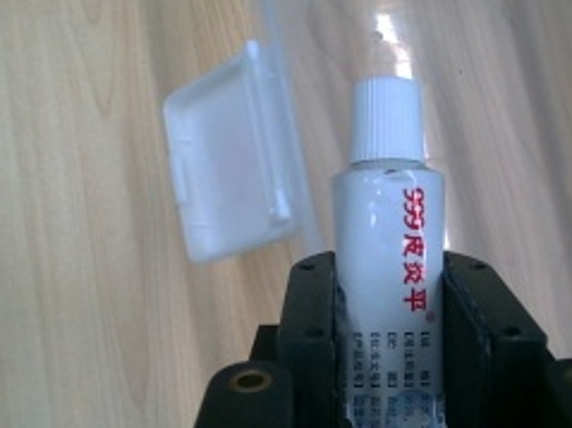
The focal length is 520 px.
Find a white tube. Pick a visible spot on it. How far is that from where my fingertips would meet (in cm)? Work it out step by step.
Where the fingertips would meet: pixel (384, 298), depth: about 11.2 cm
White tube: pixel (388, 192), depth: about 9.4 cm
Forward = object depth - fingertip depth = 9.4 - 11.2 = -1.8 cm
Right of the fingertips: about -0.1 cm
Down from the fingertips: about -2.0 cm
Total distance = sqrt(forward^2 + right^2 + down^2) = sqrt((-1.8)^2 + (-0.1)^2 + (-2.0)^2) = 2.7 cm
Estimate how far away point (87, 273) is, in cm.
24.5
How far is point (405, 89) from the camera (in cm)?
10.5
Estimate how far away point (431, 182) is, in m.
0.096
